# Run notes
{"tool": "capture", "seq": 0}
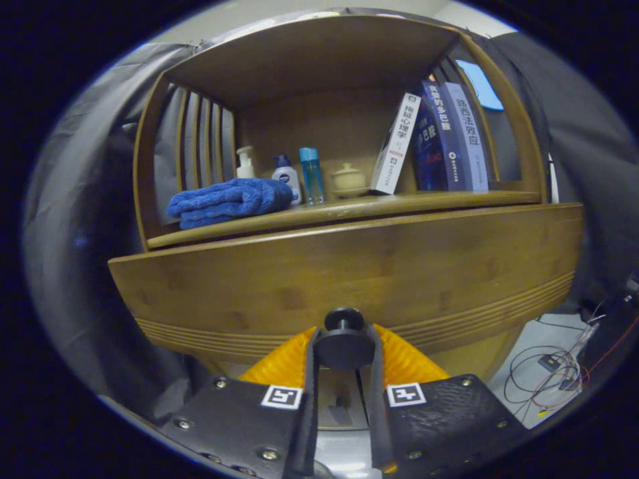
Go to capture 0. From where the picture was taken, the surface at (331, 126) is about 509 mm away.
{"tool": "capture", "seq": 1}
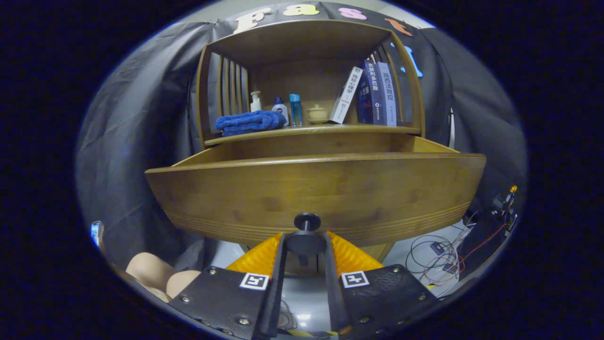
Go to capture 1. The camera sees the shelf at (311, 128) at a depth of 300 mm.
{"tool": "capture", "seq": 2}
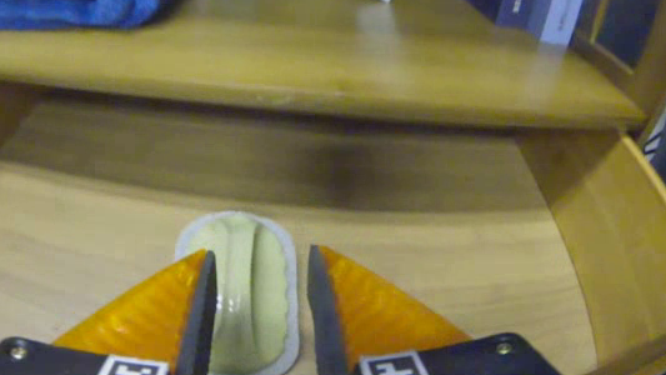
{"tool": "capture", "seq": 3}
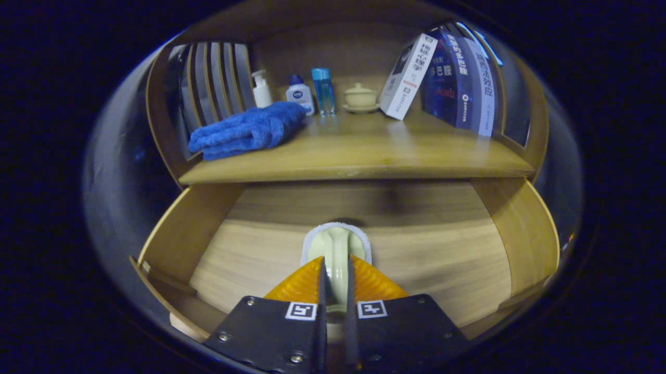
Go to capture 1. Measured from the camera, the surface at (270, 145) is 420 mm away.
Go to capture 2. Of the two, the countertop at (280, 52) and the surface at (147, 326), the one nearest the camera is the surface at (147, 326).
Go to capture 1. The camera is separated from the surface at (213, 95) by 597 mm.
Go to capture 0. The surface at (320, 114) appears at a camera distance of 503 mm.
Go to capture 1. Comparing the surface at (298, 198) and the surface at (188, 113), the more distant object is the surface at (188, 113).
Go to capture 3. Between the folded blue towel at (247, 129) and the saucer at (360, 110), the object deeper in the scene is the saucer.
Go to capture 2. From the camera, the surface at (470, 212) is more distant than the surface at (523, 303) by 54 mm.
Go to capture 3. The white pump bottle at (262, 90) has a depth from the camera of 318 mm.
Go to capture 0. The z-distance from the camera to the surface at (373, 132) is 500 mm.
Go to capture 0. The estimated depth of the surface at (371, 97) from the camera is 472 mm.
